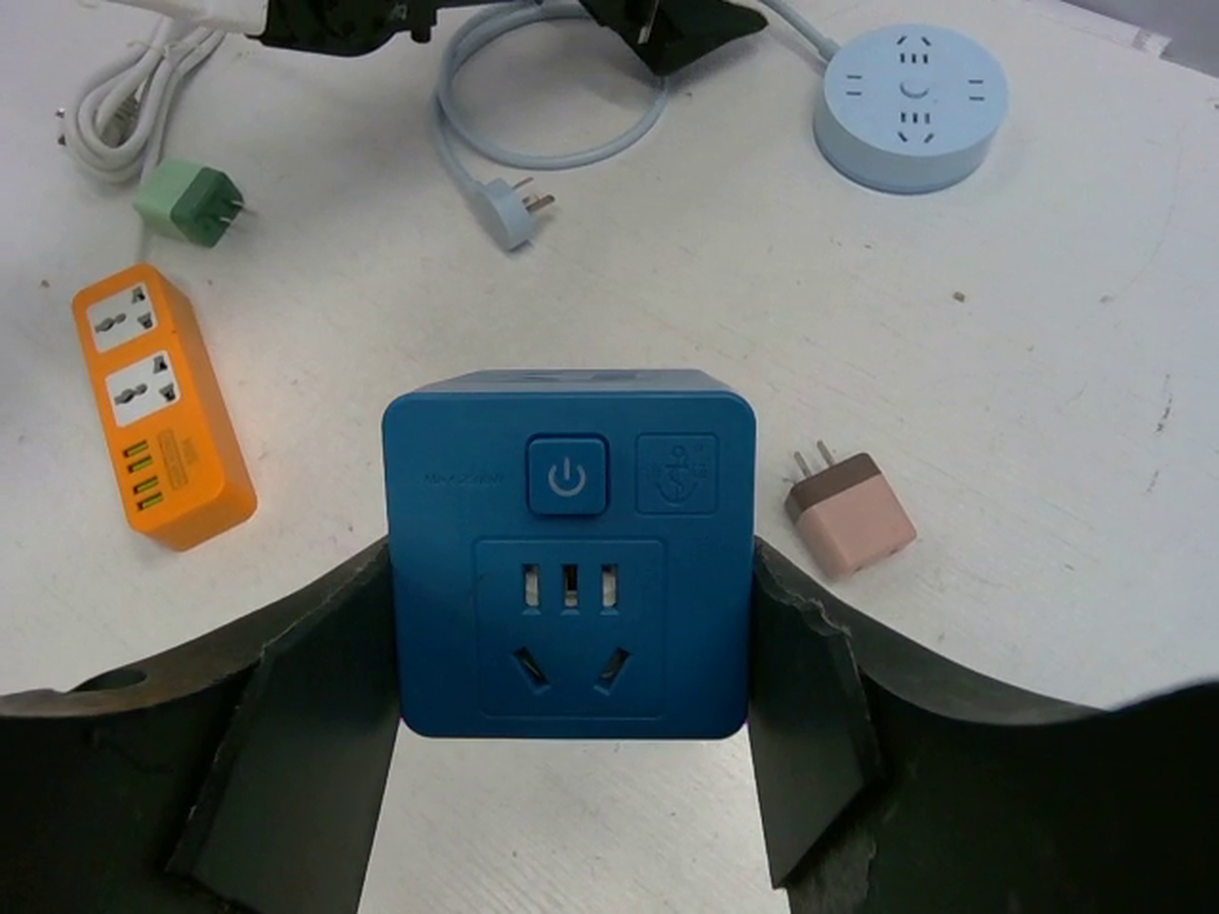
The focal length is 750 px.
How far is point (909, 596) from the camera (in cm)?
33.6
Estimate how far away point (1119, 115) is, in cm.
43.1
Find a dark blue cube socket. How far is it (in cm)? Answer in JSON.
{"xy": [564, 579], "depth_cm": 11.9}
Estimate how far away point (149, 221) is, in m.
0.445
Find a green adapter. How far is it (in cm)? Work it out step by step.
Location: (189, 202)
Opposite edges: (179, 237), (199, 164)
Size in pixels = √((199 − 179)² + (237 − 164)²) = 76 px
True size ≈ 4.6 cm
Depth = focal length × true size / size in pixels = 750 × 4.6 / 76 = 45.4 cm
